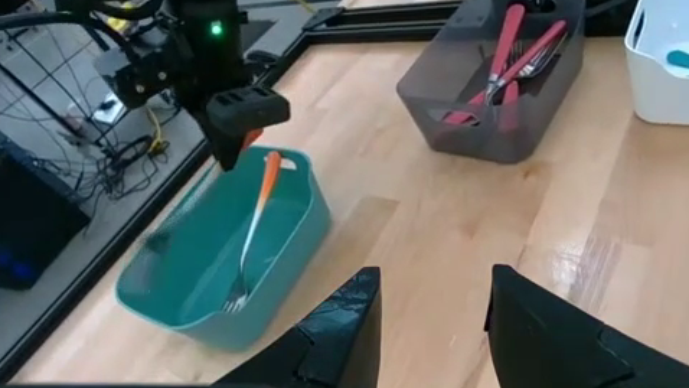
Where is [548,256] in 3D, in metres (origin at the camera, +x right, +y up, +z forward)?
(0.170, -0.052, 0.374)

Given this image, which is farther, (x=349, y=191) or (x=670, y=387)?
(x=349, y=191)

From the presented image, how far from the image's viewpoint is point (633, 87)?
414 millimetres

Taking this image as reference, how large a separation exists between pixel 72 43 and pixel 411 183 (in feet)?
13.025

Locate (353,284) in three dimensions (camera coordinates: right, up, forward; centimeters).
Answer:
(0.2, -1.8, 9.3)

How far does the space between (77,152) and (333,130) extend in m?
2.887

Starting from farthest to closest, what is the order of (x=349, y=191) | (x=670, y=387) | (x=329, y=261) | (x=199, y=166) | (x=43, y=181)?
1. (x=43, y=181)
2. (x=199, y=166)
3. (x=349, y=191)
4. (x=329, y=261)
5. (x=670, y=387)

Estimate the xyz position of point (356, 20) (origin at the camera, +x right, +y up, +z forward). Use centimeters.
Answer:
(2.2, 29.0, 79.4)

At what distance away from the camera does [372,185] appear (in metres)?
0.524

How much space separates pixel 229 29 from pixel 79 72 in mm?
3666

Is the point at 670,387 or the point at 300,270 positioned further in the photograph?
the point at 300,270

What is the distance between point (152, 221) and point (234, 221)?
0.551 ft

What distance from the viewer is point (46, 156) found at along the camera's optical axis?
297.1cm

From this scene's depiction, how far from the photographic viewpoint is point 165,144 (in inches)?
114.10

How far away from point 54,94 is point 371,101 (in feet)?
10.829

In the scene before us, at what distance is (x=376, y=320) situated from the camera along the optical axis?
0.096 metres

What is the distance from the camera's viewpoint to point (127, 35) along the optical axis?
0.366 meters

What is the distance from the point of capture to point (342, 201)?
0.528 metres

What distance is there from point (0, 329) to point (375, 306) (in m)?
2.791

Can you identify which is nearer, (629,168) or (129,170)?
(629,168)

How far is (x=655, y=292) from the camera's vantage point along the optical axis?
1.044 feet

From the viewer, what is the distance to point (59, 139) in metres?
3.055

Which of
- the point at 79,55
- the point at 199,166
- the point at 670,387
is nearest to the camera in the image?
the point at 670,387
